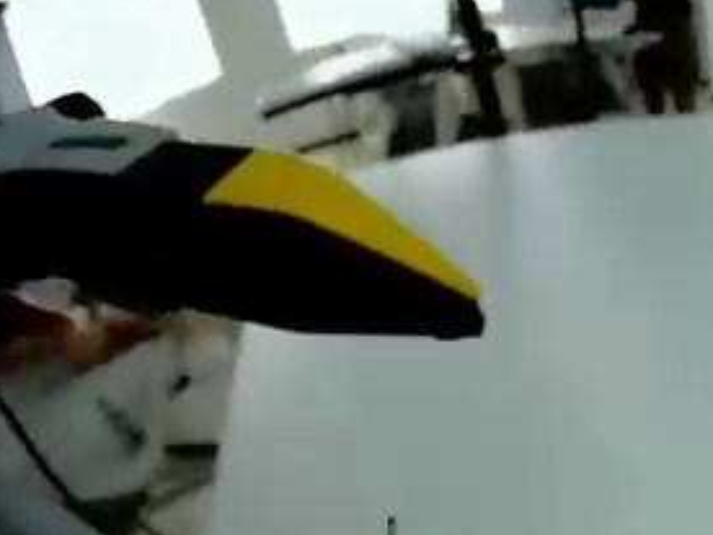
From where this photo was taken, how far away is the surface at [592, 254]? Depth: 33.6 cm.
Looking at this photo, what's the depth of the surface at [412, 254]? 9.1 cm, roughly.
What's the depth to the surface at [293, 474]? Roughly 23.3 cm from the viewpoint.
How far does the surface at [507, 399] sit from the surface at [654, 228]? It's about 20.4 cm.
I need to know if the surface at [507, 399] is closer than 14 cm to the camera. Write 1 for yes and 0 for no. 0
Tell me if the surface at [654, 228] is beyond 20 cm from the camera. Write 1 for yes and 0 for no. 1
